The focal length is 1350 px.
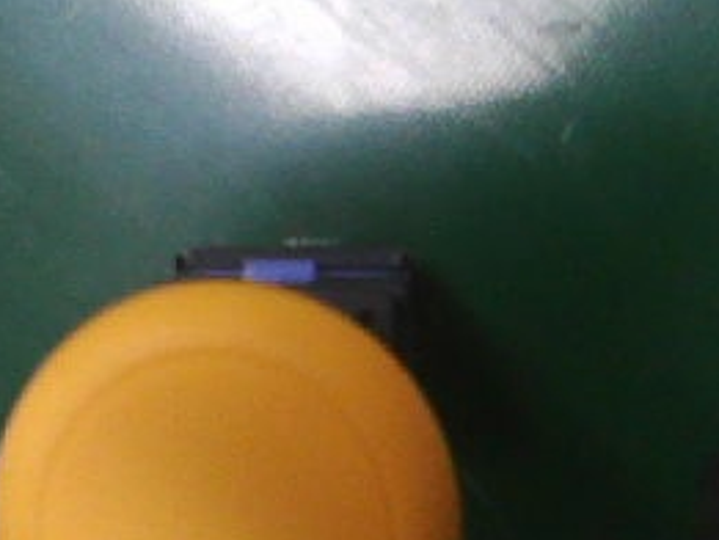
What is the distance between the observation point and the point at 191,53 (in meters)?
0.18

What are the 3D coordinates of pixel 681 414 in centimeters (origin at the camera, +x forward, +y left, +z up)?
(18.0, -4.2, -1.9)

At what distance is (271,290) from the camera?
0.345ft

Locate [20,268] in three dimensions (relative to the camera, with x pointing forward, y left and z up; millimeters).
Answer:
(183, 46, 0)

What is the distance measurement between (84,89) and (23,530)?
3.62 inches

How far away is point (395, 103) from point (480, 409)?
0.138 ft

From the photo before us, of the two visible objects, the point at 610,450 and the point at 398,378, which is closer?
the point at 398,378

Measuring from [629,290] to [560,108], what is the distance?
0.03m

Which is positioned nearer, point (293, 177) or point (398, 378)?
point (398, 378)

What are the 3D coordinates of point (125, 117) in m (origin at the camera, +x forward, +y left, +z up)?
(0.181, 0.032, 0.021)

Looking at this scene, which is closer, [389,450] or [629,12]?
[389,450]

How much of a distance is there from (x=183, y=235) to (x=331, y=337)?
8.3 cm

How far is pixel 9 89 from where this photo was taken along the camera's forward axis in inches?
7.13

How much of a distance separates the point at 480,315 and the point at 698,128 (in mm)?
37

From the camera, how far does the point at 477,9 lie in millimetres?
177

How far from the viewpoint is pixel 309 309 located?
0.10 meters

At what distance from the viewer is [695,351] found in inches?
7.05

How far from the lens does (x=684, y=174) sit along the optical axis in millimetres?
178

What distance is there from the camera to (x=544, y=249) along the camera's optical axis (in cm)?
17.9

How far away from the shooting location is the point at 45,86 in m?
0.18

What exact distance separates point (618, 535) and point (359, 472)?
9.1cm
